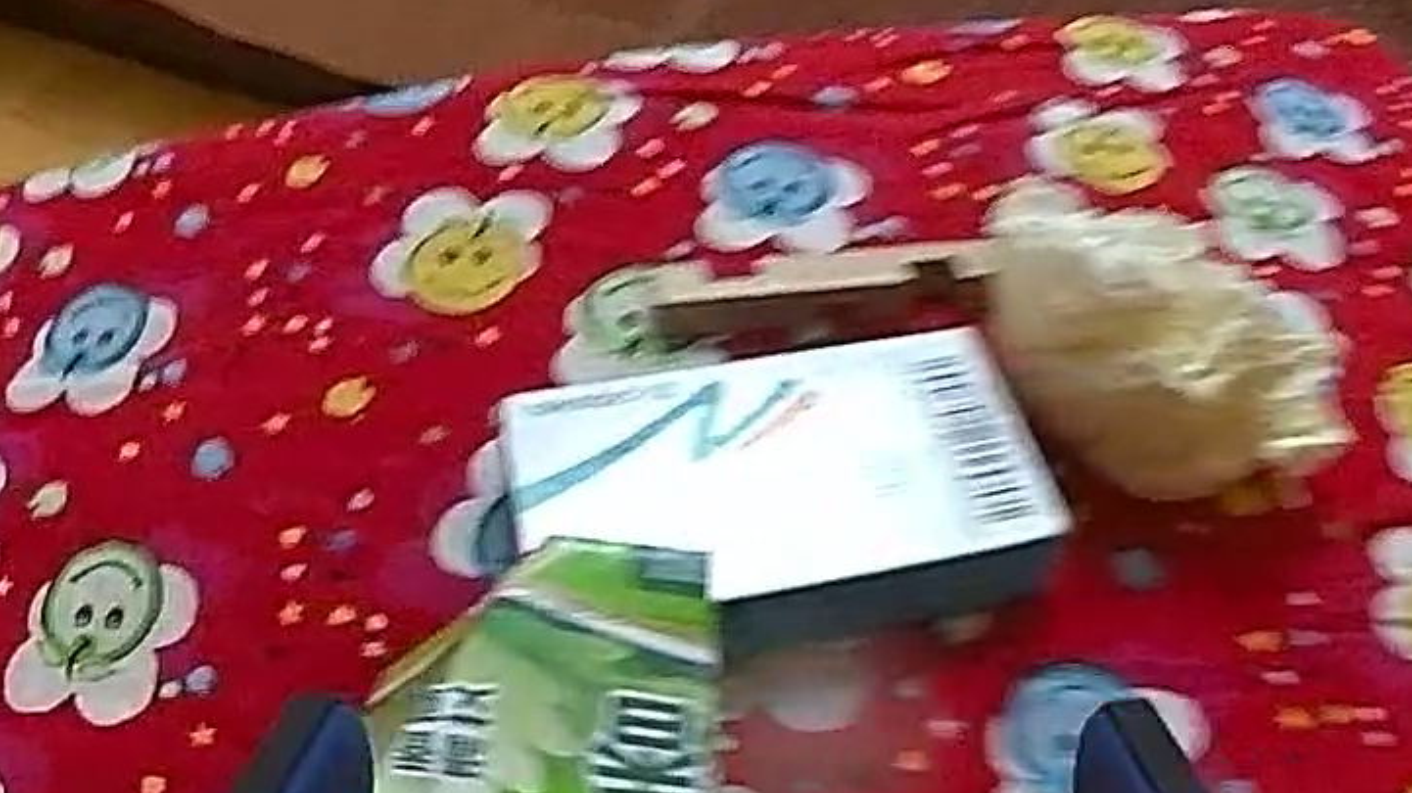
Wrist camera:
**Question:** with the white box at (782, 476) as reference, is the green carton at (557, 790) up or down in the image
A) up
B) down
**Answer:** B

**Question:** Judging by the image, which way, down or up, should the green carton at (557, 790) go to reach the crumpled cream wad?
A) up
B) down
**Answer:** A

**Question:** To reach the crumpled cream wad, does the green carton at (557, 790) need to go left or right, judging by the image?
A) right
B) left
**Answer:** A

**Question:** Toward which side of the frame must the crumpled cream wad be moved to get to the white box at (782, 476)? Select left or right.
A) left
B) right
**Answer:** A

